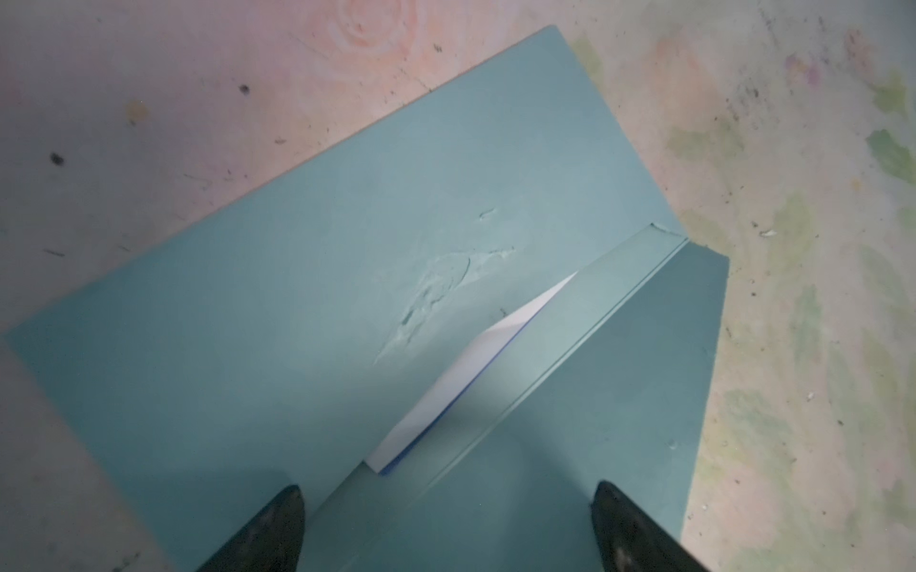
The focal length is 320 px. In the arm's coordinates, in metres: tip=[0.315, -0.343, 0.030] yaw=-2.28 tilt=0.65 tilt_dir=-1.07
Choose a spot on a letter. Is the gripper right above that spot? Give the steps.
Letter: pixel (471, 366)
Spot straight below the gripper: (431, 480)
Error right in the image ≈ 0.015 m
Error up in the image ≈ 0.036 m
Image right, in the arm's axes = (cos(yaw), sin(yaw)) = (cos(-2.28), sin(-2.28)) = (-0.651, -0.759)
Image up, in the arm's axes = (-sin(yaw), cos(yaw)) = (0.759, -0.651)
Move = error right * image right + error up * image up = 0.015 * (-0.651, -0.759) + 0.036 * (0.759, -0.651) = (0.018, -0.035) m
New position = tip + move = (0.315, -0.343) + (0.018, -0.035) = (0.333, -0.378) m
Length of the move = sqrt(0.018^2 + (-0.035)^2) = 0.039 m
Lined up (within 0.02 m)? 0.039 >= 0.02, so no
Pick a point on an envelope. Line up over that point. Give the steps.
Envelope: pixel (297, 248)
Spot straight below the gripper: (431, 480)
Error right in the image ≈ -0.047 m
Error up in the image ≈ 0.073 m
Image right, in the arm's axes = (cos(yaw), sin(yaw)) = (cos(-2.28), sin(-2.28)) = (-0.651, -0.759)
Image up, in the arm's axes = (-sin(yaw), cos(yaw)) = (0.759, -0.651)
Move = error right * image right + error up * image up = -0.047 * (-0.651, -0.759) + 0.073 * (0.759, -0.651) = (0.086, -0.012) m
New position = tip + move = (0.315, -0.343) + (0.086, -0.012) = (0.401, -0.355) m
Length of the move = sqrt(0.086^2 + (-0.012)^2) = 0.087 m
Lined up to begin with (within 0.02 m)? 0.087 >= 0.02, so no
